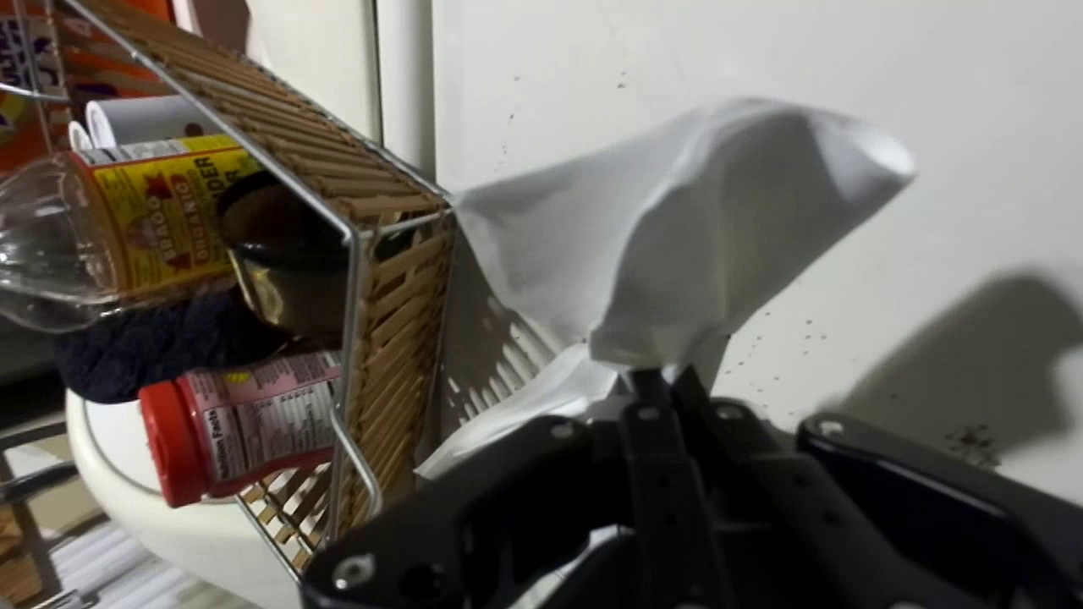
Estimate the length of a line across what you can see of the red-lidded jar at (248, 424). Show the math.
Real span ≈ 5.9 cm
Opposite edges: (237, 368), (260, 478)
Apparent span = √((260 − 237)² + (478 − 368)²) = 112 px
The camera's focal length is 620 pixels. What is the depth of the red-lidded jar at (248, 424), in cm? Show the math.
Distance = focal length × real span / apparent span = 620 × 5.9 / 112 = 32.7 cm
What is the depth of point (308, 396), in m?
0.332
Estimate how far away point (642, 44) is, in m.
0.224
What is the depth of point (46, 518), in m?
0.823
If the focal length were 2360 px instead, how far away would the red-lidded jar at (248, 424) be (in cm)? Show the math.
Distance = focal length × real span / apparent span = 2360 × 5.9 / 112 = 124.3 cm
